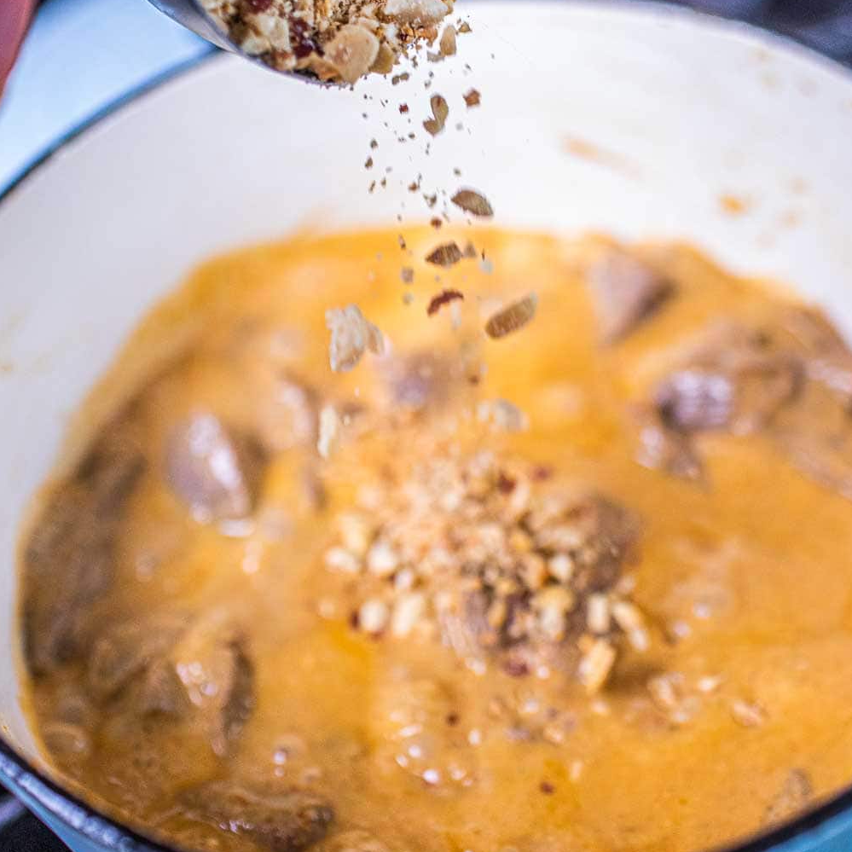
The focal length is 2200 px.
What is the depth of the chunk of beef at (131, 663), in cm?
58.6
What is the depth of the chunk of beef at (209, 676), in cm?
57.8
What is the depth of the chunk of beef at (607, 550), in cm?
59.9
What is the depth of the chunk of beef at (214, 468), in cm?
62.2
